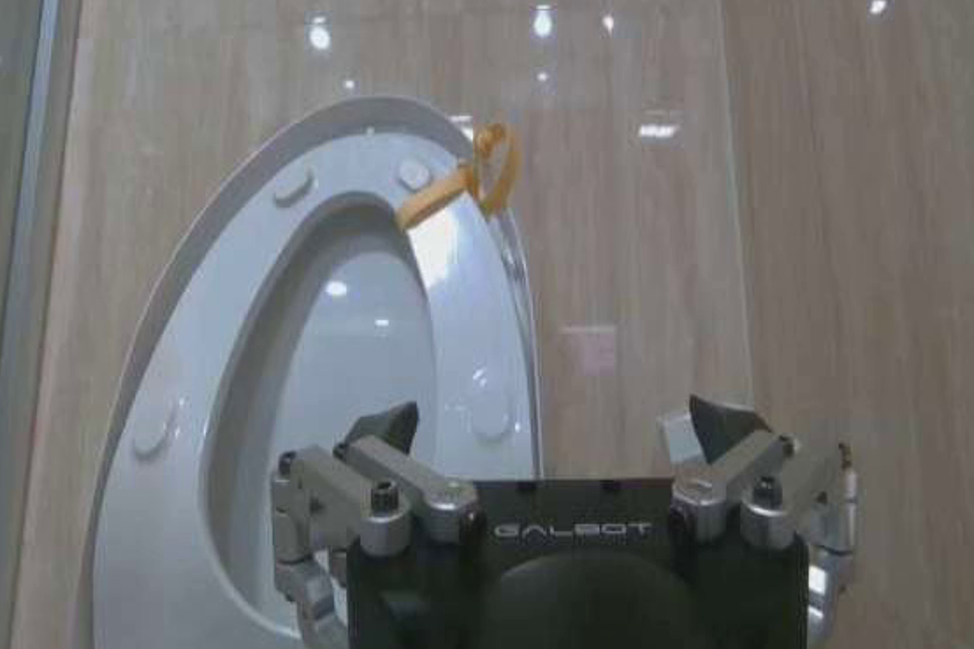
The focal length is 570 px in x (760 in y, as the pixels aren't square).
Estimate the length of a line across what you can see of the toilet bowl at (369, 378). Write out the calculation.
Actual size ≈ 35.7 cm
Edges: (141, 378), (535, 378)
Size in pixels = 535 − 141 = 394 px
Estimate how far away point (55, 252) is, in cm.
87.8
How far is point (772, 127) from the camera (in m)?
0.739
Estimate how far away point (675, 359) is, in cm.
79.8
